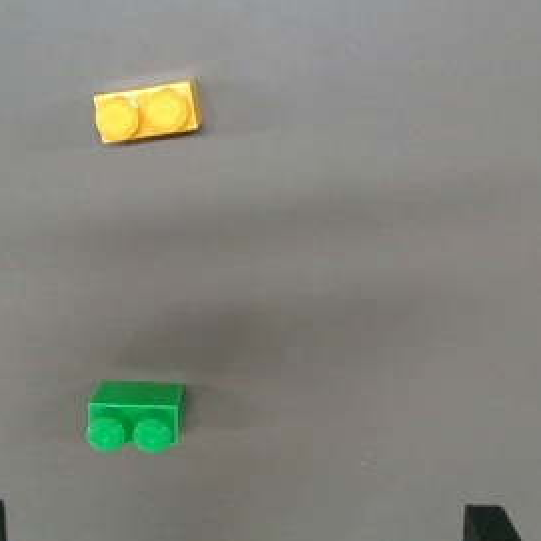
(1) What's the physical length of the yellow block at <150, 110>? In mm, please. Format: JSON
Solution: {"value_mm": 64}
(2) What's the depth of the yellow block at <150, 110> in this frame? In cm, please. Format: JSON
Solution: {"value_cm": 48.7}
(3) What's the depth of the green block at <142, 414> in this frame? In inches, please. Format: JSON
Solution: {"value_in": 21.1}
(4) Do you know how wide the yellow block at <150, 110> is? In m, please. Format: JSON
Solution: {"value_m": 0.031}
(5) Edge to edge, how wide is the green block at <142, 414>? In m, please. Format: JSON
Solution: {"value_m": 0.064}
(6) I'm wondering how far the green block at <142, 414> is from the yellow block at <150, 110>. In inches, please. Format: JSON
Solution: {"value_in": 8.2}
